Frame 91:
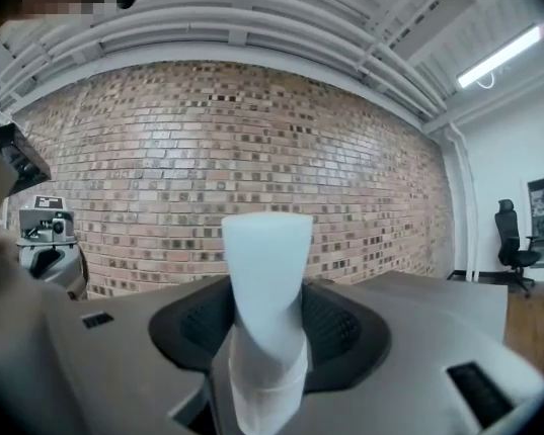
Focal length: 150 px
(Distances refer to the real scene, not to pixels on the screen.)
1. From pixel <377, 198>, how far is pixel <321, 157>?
~58.8 cm
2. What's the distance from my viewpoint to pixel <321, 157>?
~95.6 cm
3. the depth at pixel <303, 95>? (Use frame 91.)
~95.8 cm
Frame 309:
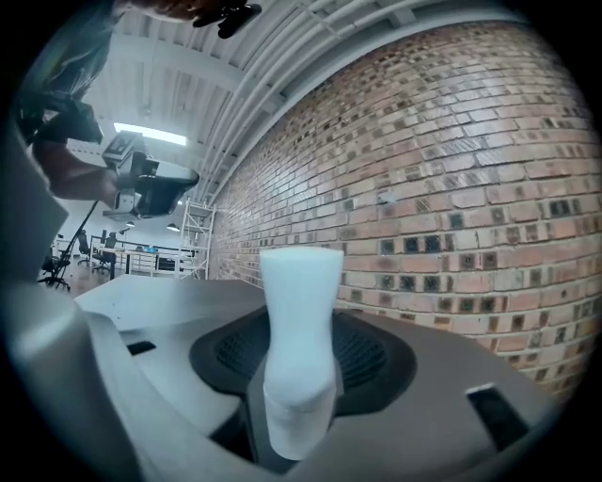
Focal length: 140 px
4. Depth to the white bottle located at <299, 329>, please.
~8.5 cm
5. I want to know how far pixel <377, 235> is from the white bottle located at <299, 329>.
~47.8 cm
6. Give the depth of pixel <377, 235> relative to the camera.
~47.3 cm
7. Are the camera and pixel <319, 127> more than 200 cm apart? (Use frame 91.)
nope
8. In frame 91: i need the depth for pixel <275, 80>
~90.2 cm
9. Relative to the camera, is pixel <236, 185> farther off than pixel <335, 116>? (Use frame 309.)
yep
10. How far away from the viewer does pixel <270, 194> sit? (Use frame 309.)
~107.8 cm
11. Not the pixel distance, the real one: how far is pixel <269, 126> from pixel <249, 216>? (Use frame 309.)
~111.8 cm
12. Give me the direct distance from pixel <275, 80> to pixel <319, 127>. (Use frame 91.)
~51.8 cm
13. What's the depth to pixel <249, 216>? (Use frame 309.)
~133.8 cm
